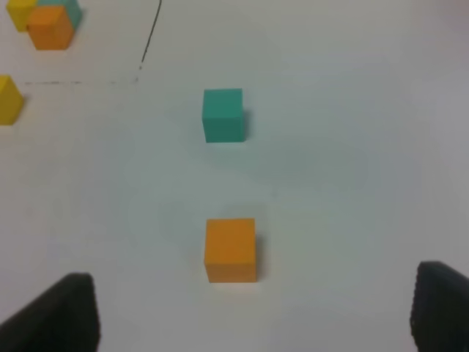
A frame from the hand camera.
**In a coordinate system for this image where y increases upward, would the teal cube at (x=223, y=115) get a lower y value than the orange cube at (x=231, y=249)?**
no

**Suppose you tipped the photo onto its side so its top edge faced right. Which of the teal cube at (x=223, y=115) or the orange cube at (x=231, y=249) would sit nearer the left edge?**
the orange cube

